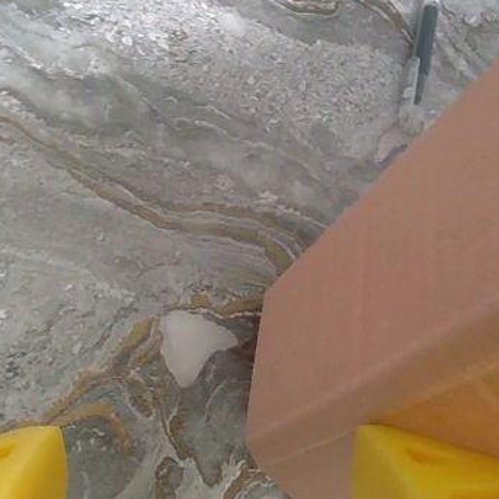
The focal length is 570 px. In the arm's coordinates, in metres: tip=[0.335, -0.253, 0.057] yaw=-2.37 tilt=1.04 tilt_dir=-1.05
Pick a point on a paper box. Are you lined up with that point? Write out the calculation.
Paper box: at (485, 258)
Spot straight below the gripper: (135, 491)
Gap right in the picture ≈ 0.019 m
Gap up in the picture ≈ 0.018 m
Picture right, in the arm's axes = (cos(yaw), sin(yaw)) = (cos(-2.37), sin(-2.37)) = (-0.717, -0.697)
Picture up, in the arm's axes = (-sin(yaw), cos(yaw)) = (0.697, -0.717)
Move = gap right × picture right + gap up × picture up = 0.019 × (-0.717, -0.697) + 0.018 × (0.697, -0.717) = (-0.001, -0.026) m
New position = tip + move = (0.335, -0.253) + (-0.001, -0.026) = (0.334, -0.279) m
Length of the move = √((-0.001)² + (-0.026)²) = 0.026 m
Lined up (within 0.02 m)? 0.026 ≥ 0.02, so no
